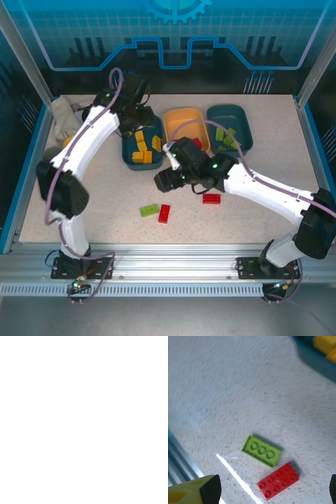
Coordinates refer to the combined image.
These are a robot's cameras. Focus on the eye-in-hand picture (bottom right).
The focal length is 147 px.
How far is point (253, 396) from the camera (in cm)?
28.2
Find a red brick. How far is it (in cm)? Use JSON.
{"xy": [278, 480], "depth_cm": 23.1}
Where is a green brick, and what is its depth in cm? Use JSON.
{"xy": [262, 451], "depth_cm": 25.4}
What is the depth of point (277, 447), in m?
0.26
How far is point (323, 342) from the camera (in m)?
0.25
